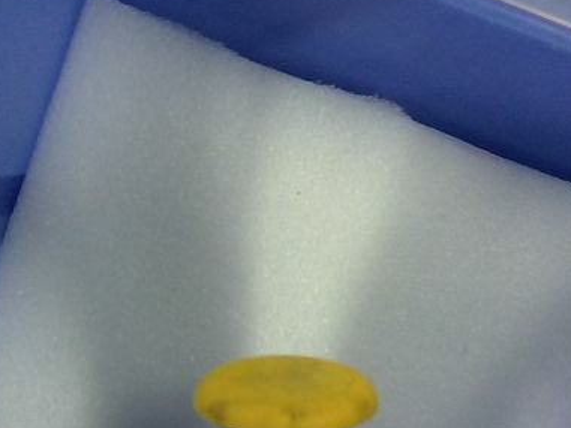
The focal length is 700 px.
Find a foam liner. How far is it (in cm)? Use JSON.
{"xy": [221, 210], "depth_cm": 19.1}
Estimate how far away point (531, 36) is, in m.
0.153
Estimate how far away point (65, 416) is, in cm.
19.9
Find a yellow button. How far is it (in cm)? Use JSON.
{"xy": [284, 406], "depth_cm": 14.7}
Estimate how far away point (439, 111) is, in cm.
18.8
